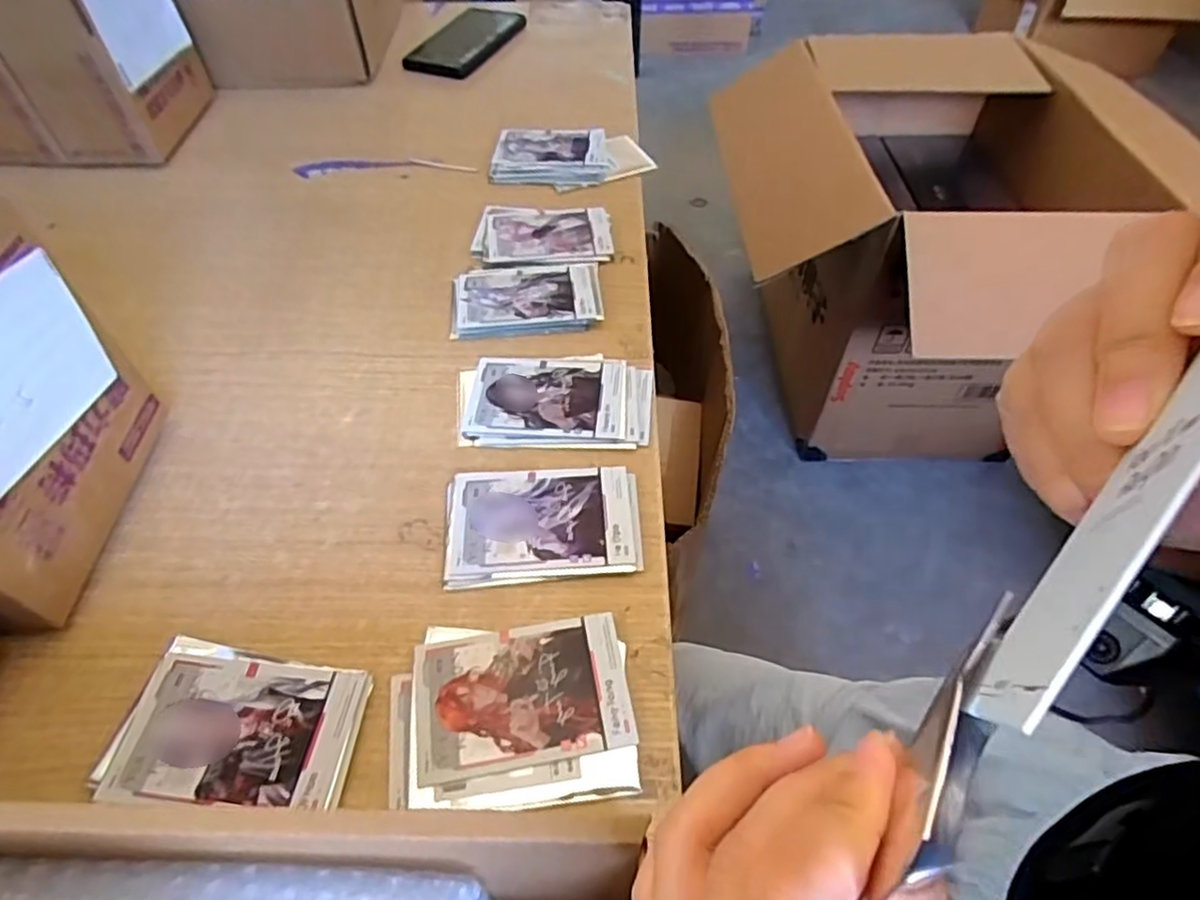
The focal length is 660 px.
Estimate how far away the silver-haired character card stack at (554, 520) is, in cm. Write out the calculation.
Endpoints: (445, 534), (639, 519)
Physical size ~ 11.0 cm
Size in the image = sqrt((639 - 445)**2 + (534 - 519)**2) = 195 px
Depth = focal length * physical size / size in the image = 660 * 11.0 / 195 = 37.2 cm
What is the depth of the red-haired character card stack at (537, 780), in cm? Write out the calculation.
Endpoints: (389, 712), (634, 714)
Physical size ~ 11.5 cm
Size in the image = sqrt((634 - 389)**2 + (714 - 712)**2) = 245 px
Depth = focal length * physical size / size in the image = 660 * 11.5 / 245 = 31.0 cm
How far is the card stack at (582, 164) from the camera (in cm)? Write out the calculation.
Endpoints: (489, 166), (656, 163)
Physical size ~ 15.5 cm
Size in the image = sqrt((656 - 489)**2 + (166 - 163)**2) = 167 px
Depth = focal length * physical size / size in the image = 660 * 15.5 / 167 = 61.3 cm
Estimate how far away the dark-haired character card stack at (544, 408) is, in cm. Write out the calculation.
Endpoints: (460, 401), (652, 403)
Physical size ~ 12.5 cm
Size in the image = sqrt((652 - 460)**2 + (403 - 401)**2) = 192 px
Depth = focal length * physical size / size in the image = 660 * 12.5 / 192 = 43.0 cm
